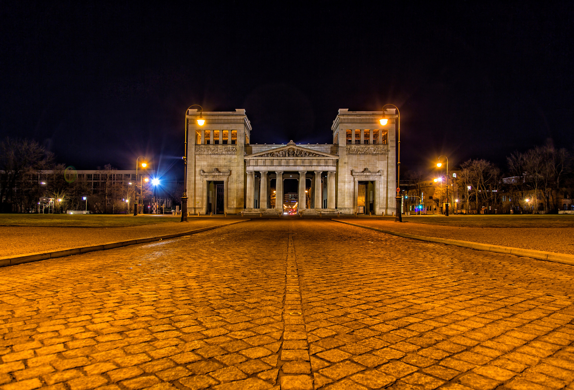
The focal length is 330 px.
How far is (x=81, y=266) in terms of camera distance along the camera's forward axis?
7.42m

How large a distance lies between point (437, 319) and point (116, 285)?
4.99m

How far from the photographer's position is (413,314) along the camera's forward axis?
402cm

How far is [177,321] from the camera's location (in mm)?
3752

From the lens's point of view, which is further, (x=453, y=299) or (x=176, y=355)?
(x=453, y=299)

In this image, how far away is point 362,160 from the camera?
62.9 meters

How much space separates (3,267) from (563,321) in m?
10.1

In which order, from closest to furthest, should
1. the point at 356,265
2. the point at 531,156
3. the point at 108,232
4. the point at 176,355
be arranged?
the point at 176,355, the point at 356,265, the point at 108,232, the point at 531,156

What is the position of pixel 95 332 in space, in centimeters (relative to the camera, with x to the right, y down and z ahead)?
(-200, 144, 341)

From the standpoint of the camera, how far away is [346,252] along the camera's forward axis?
33.2 feet

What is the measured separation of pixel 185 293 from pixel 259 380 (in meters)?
3.00

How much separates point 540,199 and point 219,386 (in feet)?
311

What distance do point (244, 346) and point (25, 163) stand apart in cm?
6070

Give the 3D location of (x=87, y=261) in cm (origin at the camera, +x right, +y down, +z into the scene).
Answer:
(-490, 165, 802)

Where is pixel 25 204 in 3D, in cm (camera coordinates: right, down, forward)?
(-4600, 174, 5734)

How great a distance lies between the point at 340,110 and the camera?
6328 centimetres

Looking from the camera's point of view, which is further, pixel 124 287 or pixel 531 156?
pixel 531 156

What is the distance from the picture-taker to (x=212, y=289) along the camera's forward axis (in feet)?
17.3

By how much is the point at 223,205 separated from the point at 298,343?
233 ft

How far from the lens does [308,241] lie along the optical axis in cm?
1354

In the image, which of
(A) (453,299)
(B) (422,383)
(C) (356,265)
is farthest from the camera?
(C) (356,265)

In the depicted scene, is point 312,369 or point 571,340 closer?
point 312,369

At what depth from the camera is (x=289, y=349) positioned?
9.55ft
